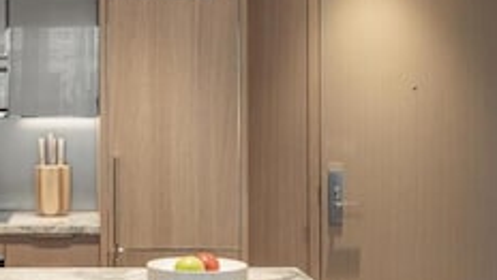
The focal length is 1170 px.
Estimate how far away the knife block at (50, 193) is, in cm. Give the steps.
Edges: (52, 163), (52, 217)
Real size ~ 25.8 cm
Apparent size = 217 - 163 = 54 px
Depth = focal length * real size / apparent size = 1170 * 25.8 / 54 = 559.0 cm
